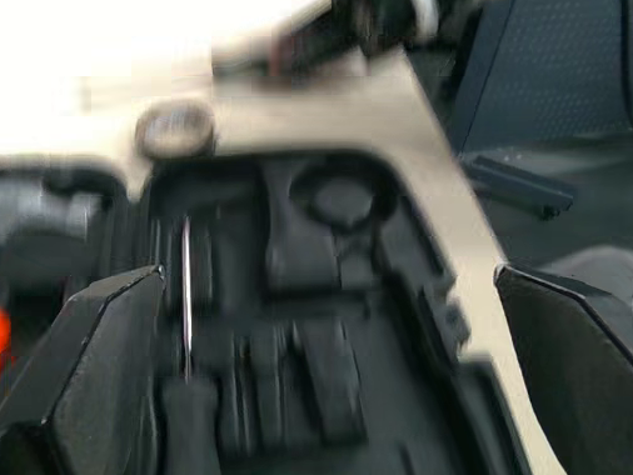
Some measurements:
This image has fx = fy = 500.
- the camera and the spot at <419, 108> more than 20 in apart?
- No.
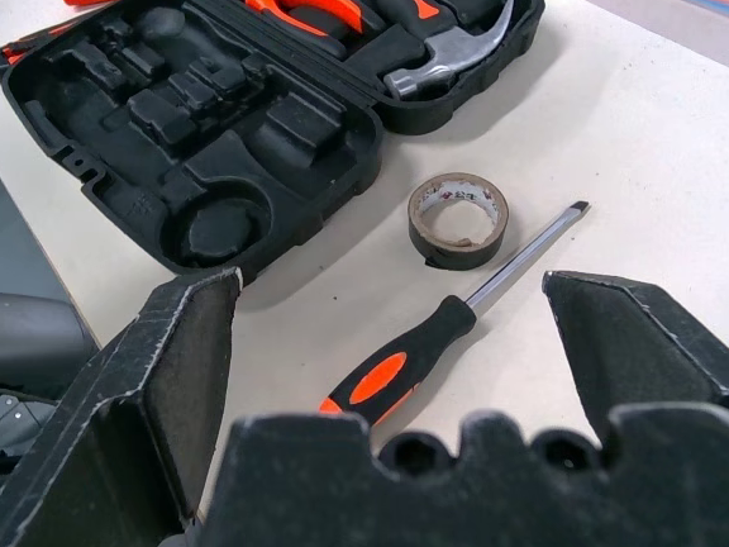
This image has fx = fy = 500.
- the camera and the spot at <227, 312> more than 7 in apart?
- No.
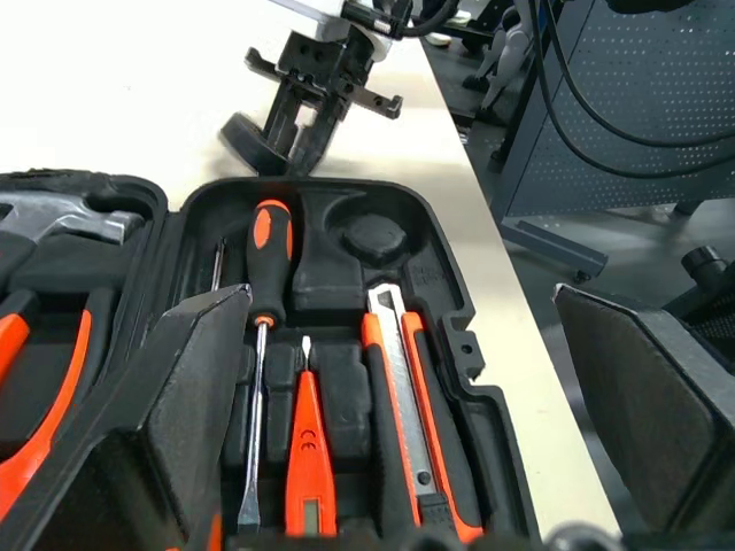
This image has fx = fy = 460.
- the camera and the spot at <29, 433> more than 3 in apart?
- Yes.
